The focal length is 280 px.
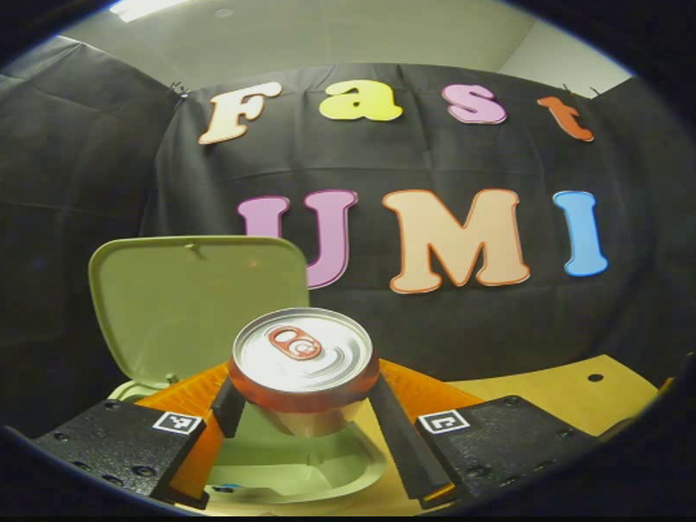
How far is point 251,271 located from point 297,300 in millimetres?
52

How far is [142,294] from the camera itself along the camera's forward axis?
0.625 feet

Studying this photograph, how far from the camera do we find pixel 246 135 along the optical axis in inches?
28.03

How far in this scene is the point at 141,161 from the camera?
0.63m

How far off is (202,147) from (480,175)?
0.84 metres

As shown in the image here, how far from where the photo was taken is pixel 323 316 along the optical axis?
135 millimetres

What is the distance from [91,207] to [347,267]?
703mm

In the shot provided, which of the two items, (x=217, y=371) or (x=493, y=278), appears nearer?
(x=217, y=371)

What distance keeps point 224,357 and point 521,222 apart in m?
0.68

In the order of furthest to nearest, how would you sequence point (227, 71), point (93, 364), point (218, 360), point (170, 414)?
point (227, 71) > point (93, 364) > point (218, 360) > point (170, 414)

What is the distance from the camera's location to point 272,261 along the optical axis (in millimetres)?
232

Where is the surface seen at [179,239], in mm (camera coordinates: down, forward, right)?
(-21, 199, -142)

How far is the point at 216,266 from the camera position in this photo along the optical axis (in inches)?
8.45

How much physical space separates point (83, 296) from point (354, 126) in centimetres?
90.0

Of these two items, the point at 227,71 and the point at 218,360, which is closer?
the point at 218,360

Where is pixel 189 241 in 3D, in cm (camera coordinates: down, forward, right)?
(-1.8, 20.3, -13.3)

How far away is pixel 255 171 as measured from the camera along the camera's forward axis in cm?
68.9

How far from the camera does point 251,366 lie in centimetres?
10.5

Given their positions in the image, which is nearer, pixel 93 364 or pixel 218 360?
pixel 218 360

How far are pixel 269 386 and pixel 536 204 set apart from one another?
722 mm

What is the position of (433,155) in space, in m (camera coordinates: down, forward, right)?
(-0.305, 0.635, 0.228)

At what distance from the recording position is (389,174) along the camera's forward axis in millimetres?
638

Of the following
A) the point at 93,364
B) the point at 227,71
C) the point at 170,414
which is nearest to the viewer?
the point at 170,414
